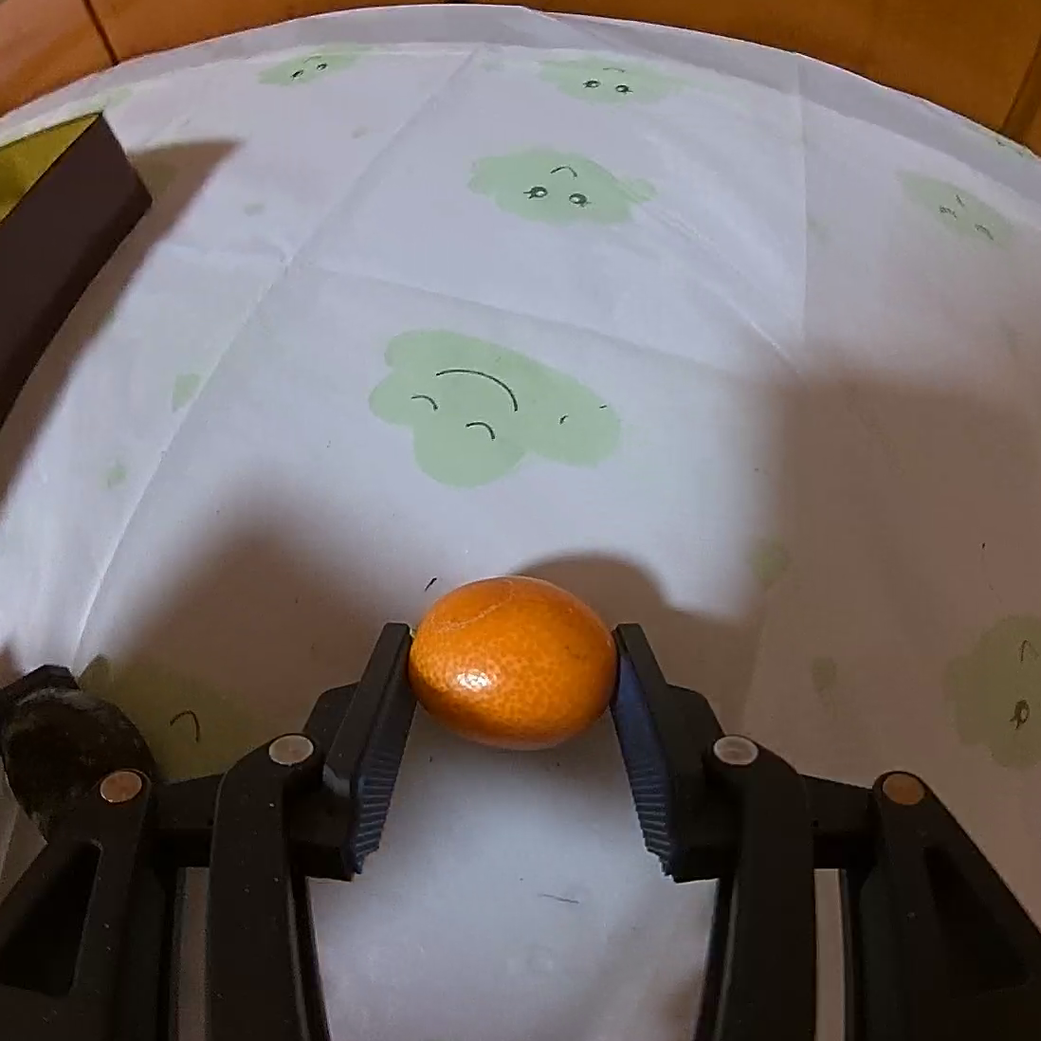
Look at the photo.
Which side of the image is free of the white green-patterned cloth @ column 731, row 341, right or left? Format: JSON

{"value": "left"}

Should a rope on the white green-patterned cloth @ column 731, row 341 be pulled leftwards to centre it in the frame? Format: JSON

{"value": "yes"}

